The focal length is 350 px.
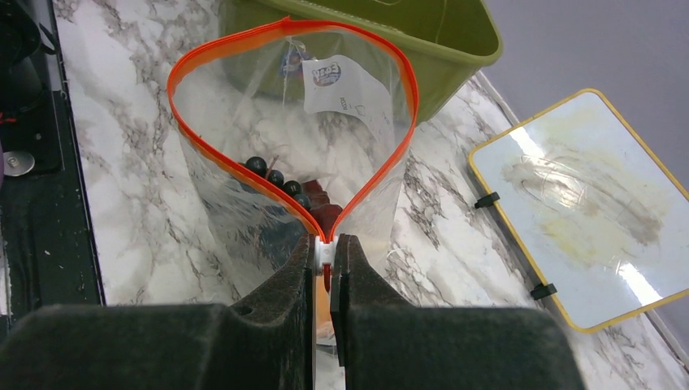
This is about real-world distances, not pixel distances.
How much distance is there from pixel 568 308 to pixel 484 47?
379 millimetres

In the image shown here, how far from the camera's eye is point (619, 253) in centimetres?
46.1

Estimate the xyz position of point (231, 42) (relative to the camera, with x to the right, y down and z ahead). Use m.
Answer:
(-0.073, -0.097, 0.220)

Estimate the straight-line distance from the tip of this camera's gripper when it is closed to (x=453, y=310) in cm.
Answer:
11.7

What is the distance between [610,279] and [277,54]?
0.496 m

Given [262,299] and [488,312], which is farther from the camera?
[262,299]

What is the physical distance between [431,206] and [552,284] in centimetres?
19.1

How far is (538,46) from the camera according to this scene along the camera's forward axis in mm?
661

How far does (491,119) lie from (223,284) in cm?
57.7

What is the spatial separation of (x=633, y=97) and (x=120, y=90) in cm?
74.4

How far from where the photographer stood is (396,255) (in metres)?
0.451

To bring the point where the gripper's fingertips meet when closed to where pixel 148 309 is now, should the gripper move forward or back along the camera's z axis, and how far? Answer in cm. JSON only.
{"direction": "back", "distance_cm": 11.5}

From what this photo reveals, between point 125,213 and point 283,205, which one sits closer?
point 283,205

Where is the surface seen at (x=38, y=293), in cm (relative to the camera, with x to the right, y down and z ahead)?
(-26.6, 8.3, 30.0)

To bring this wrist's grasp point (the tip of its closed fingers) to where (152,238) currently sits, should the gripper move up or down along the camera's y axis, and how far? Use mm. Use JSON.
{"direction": "down", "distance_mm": 23}

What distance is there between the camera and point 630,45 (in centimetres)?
54.4

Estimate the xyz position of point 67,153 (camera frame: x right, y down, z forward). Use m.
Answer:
(-0.294, -0.047, 0.366)

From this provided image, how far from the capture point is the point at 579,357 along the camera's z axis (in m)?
0.476

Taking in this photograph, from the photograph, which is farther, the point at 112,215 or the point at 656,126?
the point at 656,126

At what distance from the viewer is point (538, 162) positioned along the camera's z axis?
52.2 centimetres

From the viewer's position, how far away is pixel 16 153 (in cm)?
34.5

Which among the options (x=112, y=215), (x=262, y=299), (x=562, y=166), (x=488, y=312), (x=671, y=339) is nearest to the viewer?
(x=488, y=312)

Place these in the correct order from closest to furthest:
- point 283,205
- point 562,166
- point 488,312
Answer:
1. point 488,312
2. point 283,205
3. point 562,166

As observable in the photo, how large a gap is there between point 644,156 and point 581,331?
0.829 ft

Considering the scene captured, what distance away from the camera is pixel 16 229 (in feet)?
1.039

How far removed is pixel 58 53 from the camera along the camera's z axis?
1.377 feet

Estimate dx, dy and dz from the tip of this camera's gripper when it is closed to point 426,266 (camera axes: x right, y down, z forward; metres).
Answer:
(0.111, 0.071, 0.311)
